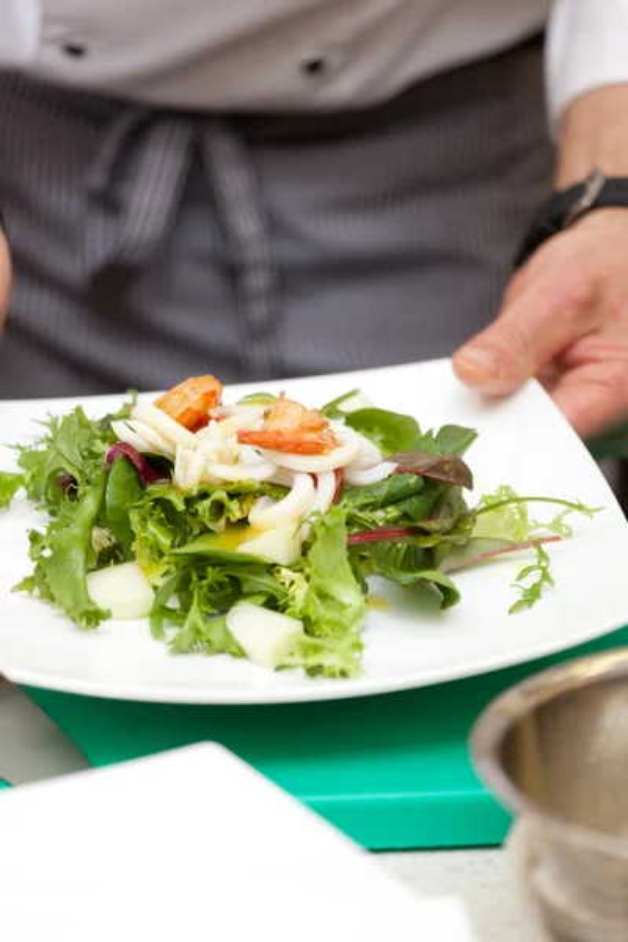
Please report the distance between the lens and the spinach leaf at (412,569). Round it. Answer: 0.85 meters.
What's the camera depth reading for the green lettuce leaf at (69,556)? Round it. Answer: 0.86 meters.
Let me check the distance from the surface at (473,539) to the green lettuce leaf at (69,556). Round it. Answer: 0.19 meters.
